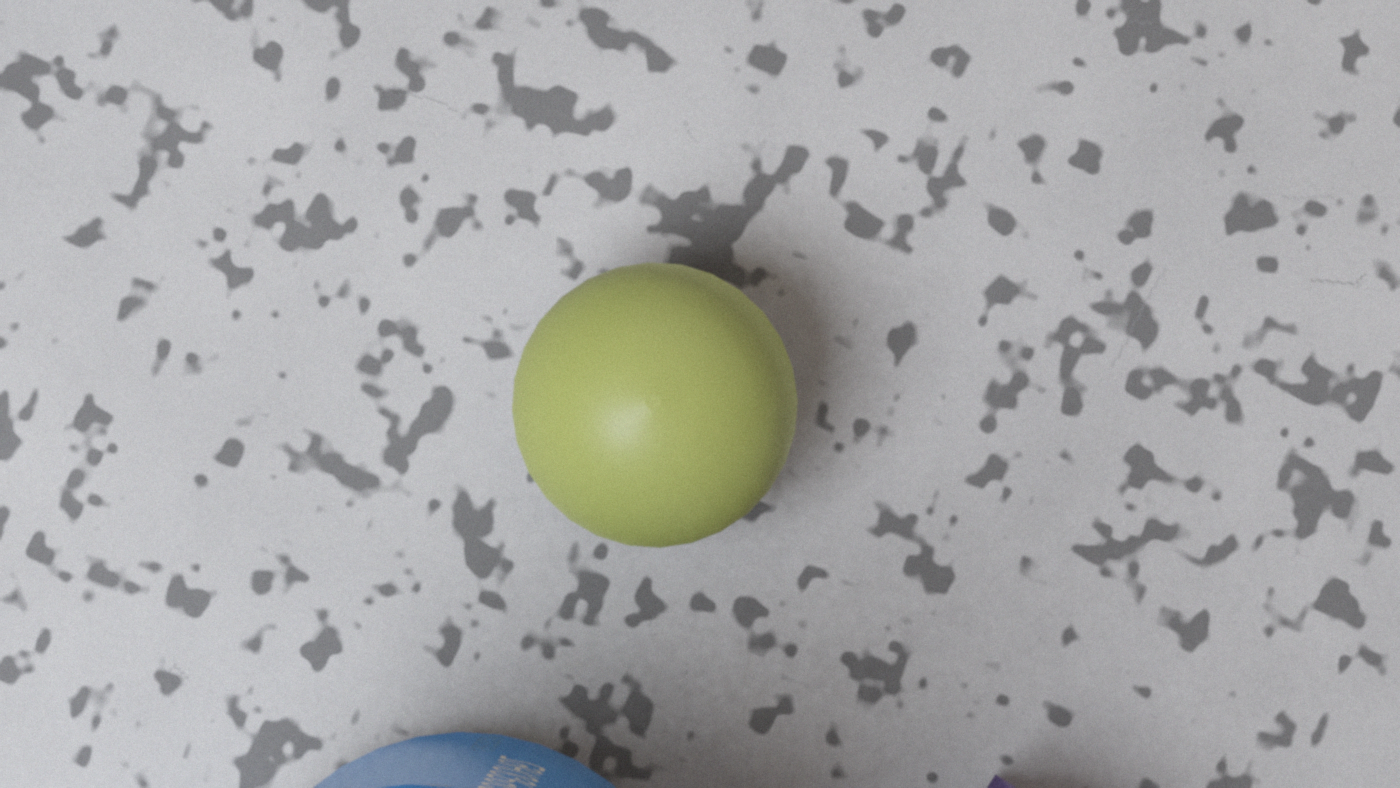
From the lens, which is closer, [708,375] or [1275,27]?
[708,375]

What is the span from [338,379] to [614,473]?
0.196 feet

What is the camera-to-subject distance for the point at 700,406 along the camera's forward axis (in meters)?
0.47

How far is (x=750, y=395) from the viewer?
47.5cm

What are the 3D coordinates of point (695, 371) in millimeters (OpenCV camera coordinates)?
(-1, -3, 472)

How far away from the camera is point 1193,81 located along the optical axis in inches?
20.21

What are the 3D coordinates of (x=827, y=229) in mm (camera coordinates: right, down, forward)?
(20, -25, 513)

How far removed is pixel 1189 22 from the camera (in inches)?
20.22

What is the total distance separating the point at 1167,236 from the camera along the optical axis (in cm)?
51.3

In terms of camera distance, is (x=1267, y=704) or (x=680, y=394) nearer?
(x=680, y=394)

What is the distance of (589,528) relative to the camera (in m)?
0.49

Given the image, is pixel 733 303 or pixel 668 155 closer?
pixel 733 303

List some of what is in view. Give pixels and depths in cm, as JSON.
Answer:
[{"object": "ball", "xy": [654, 405], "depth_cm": 47.0}]

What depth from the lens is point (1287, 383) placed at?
51.2 centimetres

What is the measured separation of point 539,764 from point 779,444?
0.188 ft

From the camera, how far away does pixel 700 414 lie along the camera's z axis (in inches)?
18.56

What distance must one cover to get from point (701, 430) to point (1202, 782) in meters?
0.10

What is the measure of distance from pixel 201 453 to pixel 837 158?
0.353 feet
